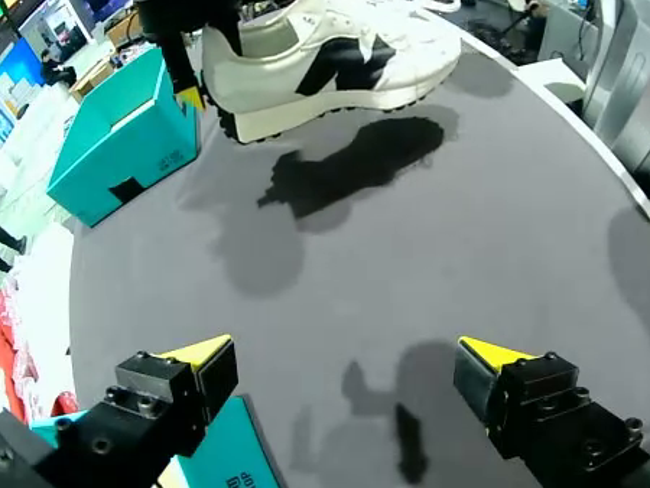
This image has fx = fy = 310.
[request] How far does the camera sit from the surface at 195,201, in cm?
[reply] Around 45.6 cm.
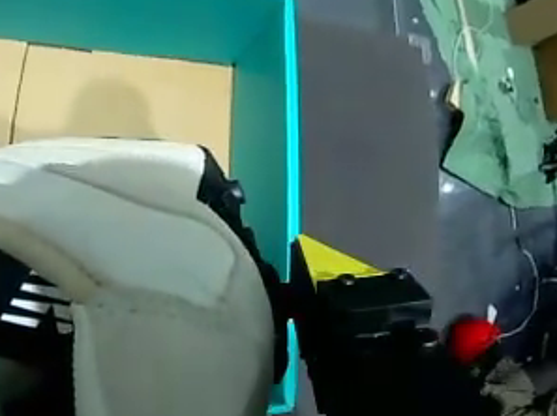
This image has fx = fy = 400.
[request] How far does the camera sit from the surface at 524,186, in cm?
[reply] Around 173.8 cm.
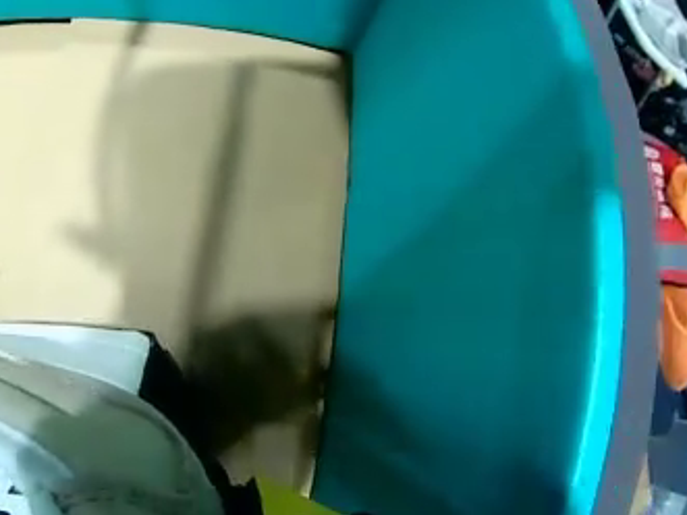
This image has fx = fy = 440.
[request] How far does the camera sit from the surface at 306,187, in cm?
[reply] Around 19.2 cm.
